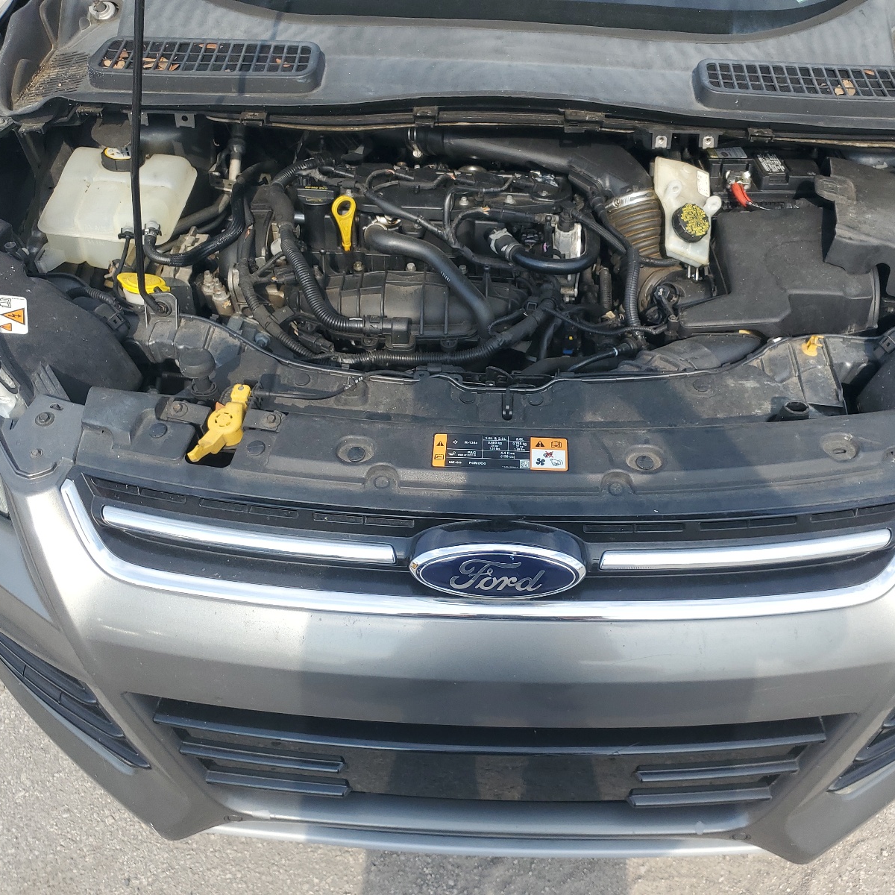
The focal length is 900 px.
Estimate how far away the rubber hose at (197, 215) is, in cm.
140.4
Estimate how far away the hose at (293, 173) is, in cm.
134.0
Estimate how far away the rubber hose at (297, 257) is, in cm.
130.6
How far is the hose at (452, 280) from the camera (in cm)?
128.2
